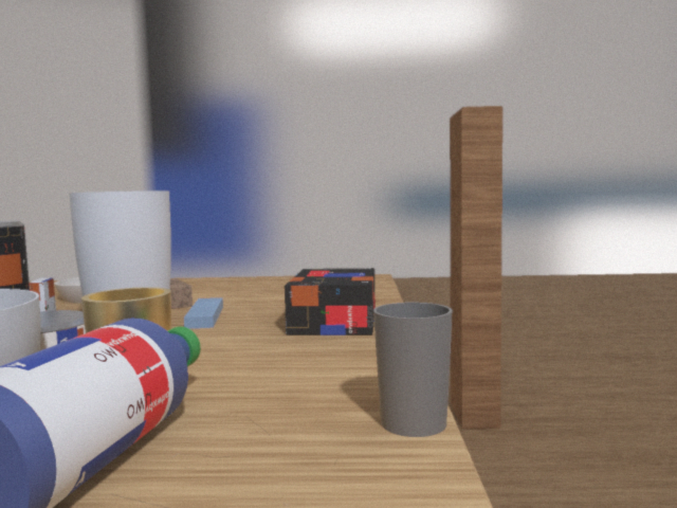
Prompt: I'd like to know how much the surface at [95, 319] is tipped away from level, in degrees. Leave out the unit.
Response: 88

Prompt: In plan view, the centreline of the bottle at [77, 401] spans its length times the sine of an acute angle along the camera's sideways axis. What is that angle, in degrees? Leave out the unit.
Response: 12

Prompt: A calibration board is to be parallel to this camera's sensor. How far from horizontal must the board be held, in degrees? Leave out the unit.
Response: 84

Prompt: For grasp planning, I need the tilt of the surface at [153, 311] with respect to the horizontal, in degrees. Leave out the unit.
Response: 89

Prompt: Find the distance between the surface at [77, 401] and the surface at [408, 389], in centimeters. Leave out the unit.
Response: 17.4

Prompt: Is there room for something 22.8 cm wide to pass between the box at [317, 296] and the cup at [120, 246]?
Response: nope

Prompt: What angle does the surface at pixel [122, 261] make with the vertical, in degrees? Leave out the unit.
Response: 4

